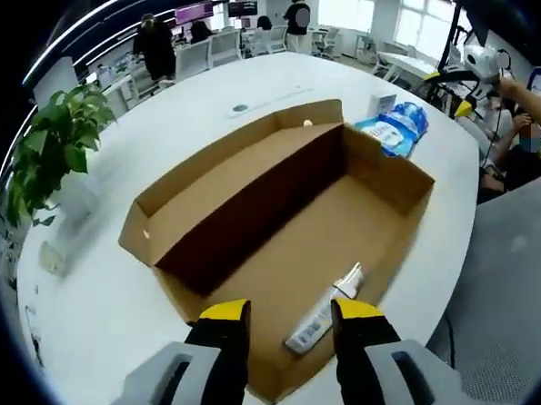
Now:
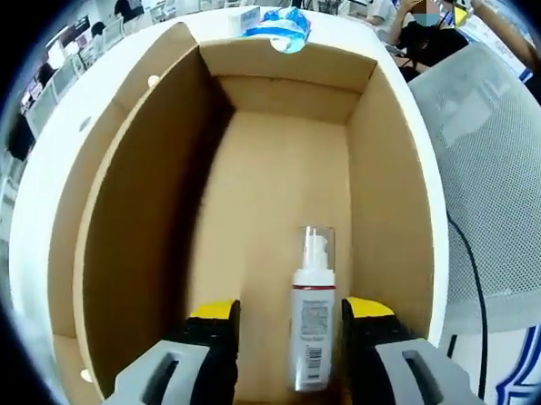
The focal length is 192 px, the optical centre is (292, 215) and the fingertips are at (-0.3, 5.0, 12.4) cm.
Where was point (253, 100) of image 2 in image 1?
[359, 172]
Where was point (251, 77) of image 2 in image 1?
[364, 159]
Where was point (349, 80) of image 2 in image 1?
[415, 188]
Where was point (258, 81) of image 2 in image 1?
[366, 163]
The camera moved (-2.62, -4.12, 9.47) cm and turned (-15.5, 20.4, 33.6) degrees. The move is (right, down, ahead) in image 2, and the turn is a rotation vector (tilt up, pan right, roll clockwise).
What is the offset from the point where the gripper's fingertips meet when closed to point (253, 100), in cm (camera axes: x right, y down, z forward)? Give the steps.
Match in image 1: (359, 172)
Lens distortion: too large to triangulate
Estimated depth ≈ 16.3 cm
Right of the camera ≈ -3.9 cm
Down from the camera ≈ -11.5 cm
Offset = (right, down, depth) − fingertips = (-3.9, -11.5, 16.3) − (-0.3, 5.0, 12.4) = (-3.6, -16.5, 3.9) cm
If I closed now, would that point be between the fingertips? no
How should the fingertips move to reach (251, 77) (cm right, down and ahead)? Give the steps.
Match in image 1: (364, 159)
Lens distortion: too large to triangulate
Estimated depth ≈ 13.5 cm
Right of the camera ≈ -3.6 cm
Down from the camera ≈ -12.2 cm
Offset = (right, down, depth) − fingertips = (-3.6, -12.2, 13.5) − (-0.3, 5.0, 12.4) = (-3.3, -17.2, 1.1) cm
If I closed now, would that point be between the fingertips? no
